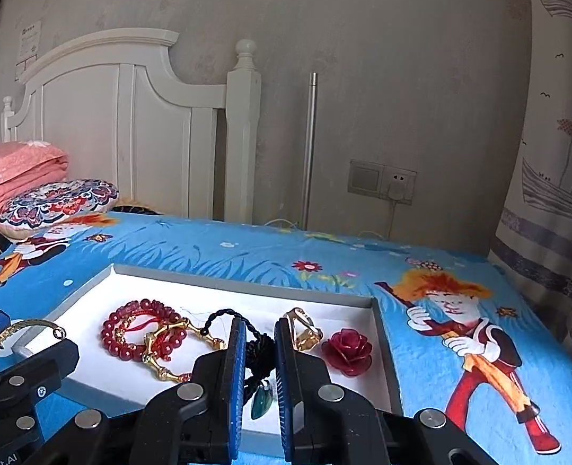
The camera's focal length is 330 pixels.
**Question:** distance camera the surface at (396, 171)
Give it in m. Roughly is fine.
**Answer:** 0.80 metres

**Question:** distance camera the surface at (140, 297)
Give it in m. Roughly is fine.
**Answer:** 0.31 metres

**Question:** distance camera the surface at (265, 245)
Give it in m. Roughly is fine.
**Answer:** 0.50 metres

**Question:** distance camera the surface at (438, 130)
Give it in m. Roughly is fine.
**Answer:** 0.74 metres

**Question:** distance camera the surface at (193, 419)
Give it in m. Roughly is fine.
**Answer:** 0.06 metres

